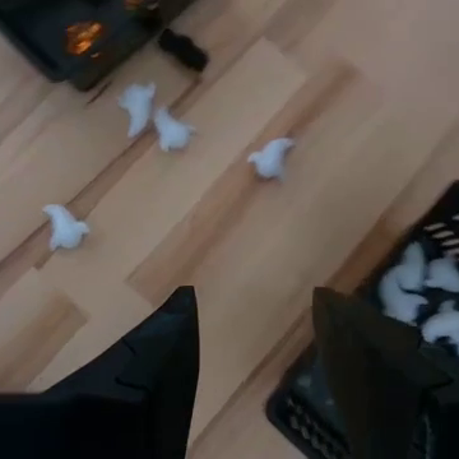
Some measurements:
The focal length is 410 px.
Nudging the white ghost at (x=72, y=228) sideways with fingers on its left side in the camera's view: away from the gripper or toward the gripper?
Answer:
Toward the gripper
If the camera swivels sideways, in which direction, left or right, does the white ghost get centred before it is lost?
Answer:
Left
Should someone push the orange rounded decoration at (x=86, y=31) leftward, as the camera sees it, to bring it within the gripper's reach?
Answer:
No
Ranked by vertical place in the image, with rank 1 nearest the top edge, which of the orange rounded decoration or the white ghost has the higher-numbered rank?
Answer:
The white ghost
